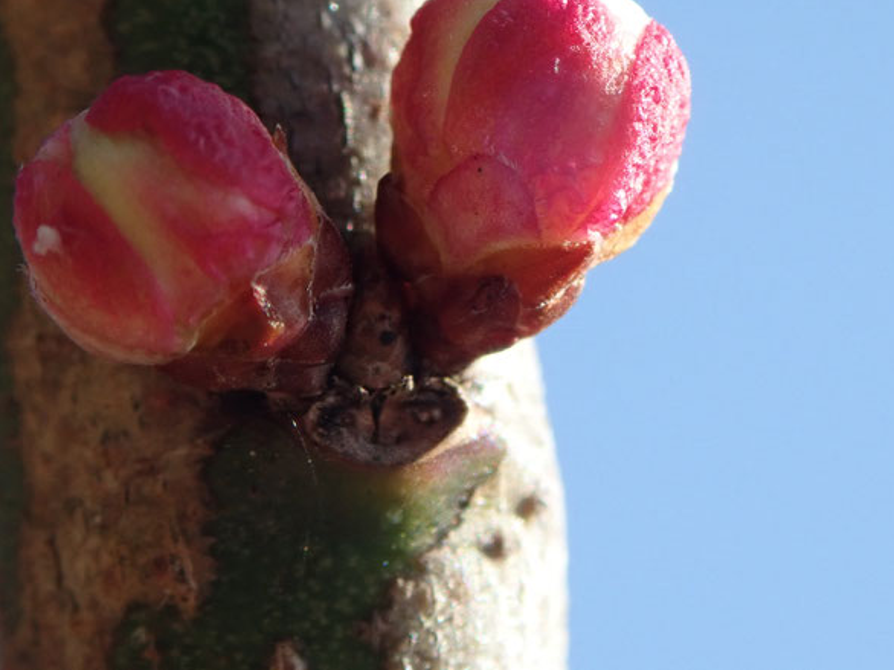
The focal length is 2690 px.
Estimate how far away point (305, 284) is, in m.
0.04
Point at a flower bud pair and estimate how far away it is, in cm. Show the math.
Location: (453, 200)
Endpoints: (32, 287), (687, 99)
Size in the image = sqrt((687 - 32)^2 + (287 - 99)^2) = 681 px
Actual size: about 1.1 cm
Depth = focal length * actual size / size in the image = 2690 * 1.1 / 681 = 4.3 cm
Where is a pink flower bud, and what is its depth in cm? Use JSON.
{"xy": [524, 147], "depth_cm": 4.3}
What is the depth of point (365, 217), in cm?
4.5
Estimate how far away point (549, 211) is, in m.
0.04
